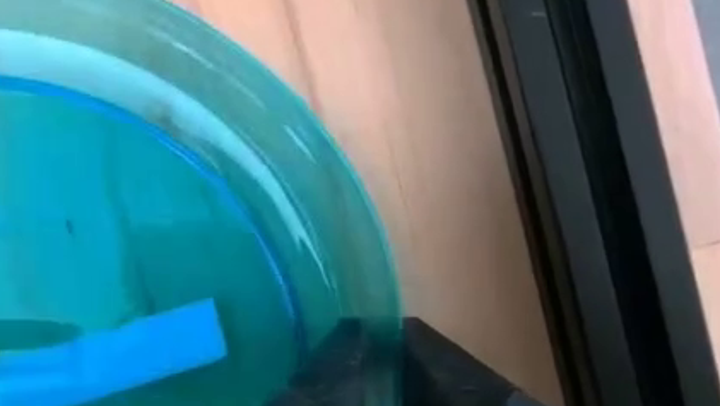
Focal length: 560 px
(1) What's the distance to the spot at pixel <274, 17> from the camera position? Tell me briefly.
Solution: It's roughly 0.118 m from the lens.
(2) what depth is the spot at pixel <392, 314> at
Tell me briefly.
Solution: About 0.110 m from the camera.
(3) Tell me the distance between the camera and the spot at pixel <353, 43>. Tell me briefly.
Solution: The depth is 0.117 m.
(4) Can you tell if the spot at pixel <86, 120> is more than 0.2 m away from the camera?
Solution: No.
